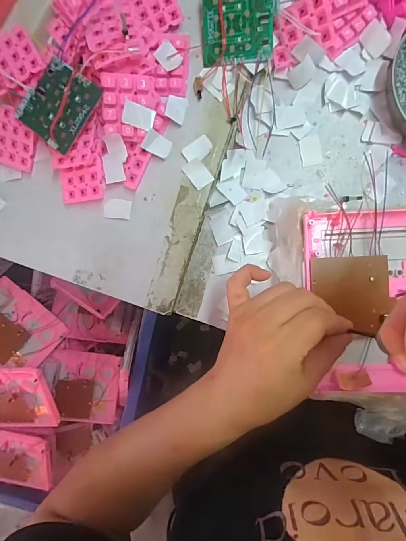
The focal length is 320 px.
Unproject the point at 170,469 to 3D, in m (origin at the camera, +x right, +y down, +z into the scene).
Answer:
(-0.027, 0.162, 0.258)

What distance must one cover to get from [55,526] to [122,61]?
414 mm

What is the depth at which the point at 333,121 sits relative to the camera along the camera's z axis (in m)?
0.325

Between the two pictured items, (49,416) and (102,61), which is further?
(49,416)

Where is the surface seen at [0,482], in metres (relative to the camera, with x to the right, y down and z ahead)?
(-0.413, 0.433, 0.649)

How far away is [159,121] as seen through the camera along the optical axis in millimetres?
327

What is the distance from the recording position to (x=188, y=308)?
342mm

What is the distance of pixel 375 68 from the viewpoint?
316 mm

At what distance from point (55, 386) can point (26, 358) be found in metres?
0.078

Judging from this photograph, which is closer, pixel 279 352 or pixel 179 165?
pixel 279 352

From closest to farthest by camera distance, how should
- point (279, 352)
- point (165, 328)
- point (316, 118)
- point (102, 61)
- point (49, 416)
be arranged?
1. point (279, 352)
2. point (102, 61)
3. point (316, 118)
4. point (49, 416)
5. point (165, 328)

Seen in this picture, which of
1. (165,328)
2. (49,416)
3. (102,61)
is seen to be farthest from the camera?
(165,328)

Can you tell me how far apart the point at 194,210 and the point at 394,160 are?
0.205 metres

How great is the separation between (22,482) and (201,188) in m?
0.719

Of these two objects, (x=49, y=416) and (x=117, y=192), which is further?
(x=49, y=416)

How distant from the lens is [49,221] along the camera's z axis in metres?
0.351

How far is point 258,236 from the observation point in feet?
1.083

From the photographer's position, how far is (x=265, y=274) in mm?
272

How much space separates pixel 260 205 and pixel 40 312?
49.8 centimetres

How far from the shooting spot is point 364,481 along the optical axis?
233 millimetres

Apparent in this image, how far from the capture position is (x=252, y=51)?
313 mm

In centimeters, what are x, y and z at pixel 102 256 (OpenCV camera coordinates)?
(-10.8, -1.5, 34.1)

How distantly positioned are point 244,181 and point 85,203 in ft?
0.555
